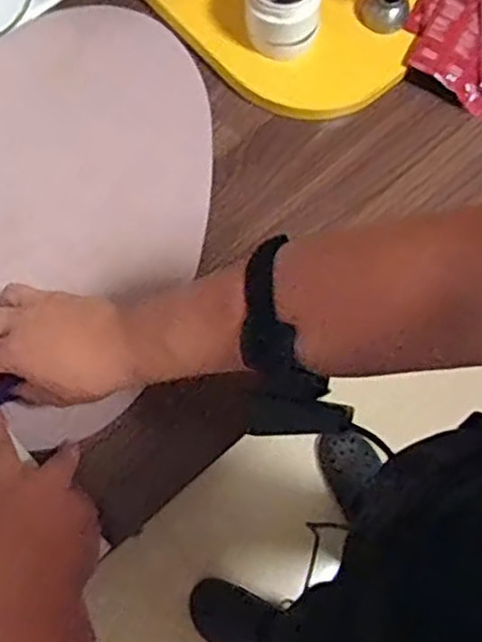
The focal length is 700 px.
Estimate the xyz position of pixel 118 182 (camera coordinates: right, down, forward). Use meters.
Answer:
(-0.117, -0.131, 0.658)

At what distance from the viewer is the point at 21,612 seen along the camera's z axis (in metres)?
0.422

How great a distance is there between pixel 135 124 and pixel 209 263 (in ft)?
0.516

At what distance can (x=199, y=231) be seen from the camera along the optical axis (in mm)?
652

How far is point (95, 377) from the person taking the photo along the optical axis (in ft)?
1.614

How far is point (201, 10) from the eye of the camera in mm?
689

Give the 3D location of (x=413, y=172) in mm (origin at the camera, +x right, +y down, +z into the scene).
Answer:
(165, -144, 697)

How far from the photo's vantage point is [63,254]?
63.2 centimetres

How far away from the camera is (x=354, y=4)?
0.712 m

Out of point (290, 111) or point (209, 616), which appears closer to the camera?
point (290, 111)

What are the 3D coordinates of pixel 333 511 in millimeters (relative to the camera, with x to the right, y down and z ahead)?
(175, 367, 1374)

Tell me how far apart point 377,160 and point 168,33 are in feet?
0.793

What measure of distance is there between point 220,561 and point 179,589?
9.3cm

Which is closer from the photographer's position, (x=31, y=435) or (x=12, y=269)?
(x=31, y=435)

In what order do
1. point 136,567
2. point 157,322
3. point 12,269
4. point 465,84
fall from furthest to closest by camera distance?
point 136,567 → point 465,84 → point 12,269 → point 157,322

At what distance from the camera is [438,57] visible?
27.44 inches

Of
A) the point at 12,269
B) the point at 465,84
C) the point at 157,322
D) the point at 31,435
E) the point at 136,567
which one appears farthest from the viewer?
the point at 136,567

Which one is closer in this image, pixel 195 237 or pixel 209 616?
pixel 195 237

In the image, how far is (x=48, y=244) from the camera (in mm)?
634

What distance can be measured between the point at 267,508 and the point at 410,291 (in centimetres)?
109.1

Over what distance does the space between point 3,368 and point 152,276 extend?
0.575 ft

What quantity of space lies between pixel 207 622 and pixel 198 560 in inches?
4.51

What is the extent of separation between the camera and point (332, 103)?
680 mm
